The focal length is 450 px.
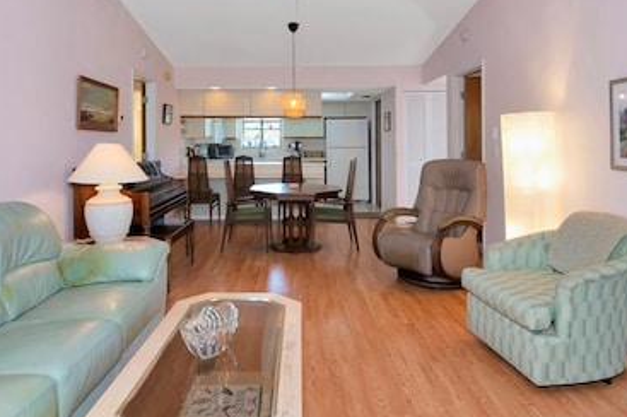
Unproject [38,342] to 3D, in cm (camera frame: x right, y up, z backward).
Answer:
(-109, -52, -183)

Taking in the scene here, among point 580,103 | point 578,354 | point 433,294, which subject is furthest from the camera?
point 433,294

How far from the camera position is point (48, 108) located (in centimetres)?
313

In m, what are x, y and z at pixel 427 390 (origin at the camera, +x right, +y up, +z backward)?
(0.58, -0.91, -2.48)

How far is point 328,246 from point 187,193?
178 cm

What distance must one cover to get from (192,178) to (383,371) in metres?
3.93

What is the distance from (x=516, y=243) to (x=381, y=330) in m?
1.06

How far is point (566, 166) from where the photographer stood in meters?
3.36

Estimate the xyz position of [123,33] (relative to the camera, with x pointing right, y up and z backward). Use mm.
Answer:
(-1987, 1838, -4468)

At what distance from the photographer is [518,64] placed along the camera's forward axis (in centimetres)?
390

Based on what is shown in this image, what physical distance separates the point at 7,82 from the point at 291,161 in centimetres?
385

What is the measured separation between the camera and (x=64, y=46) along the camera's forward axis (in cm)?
329

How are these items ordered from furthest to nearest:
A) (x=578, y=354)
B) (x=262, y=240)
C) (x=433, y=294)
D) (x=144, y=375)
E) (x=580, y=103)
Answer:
(x=262, y=240)
(x=433, y=294)
(x=580, y=103)
(x=578, y=354)
(x=144, y=375)

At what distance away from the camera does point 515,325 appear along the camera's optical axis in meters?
2.57

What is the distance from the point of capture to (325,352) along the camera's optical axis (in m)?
2.87

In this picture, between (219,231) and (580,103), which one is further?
(219,231)

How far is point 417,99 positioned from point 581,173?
12.2 ft

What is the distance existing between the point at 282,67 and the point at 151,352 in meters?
5.30

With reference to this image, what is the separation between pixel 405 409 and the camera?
7.61ft

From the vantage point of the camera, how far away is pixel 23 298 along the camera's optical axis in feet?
7.25

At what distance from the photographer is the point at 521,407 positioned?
2.36 metres

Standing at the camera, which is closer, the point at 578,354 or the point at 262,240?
the point at 578,354

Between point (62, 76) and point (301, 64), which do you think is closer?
point (62, 76)
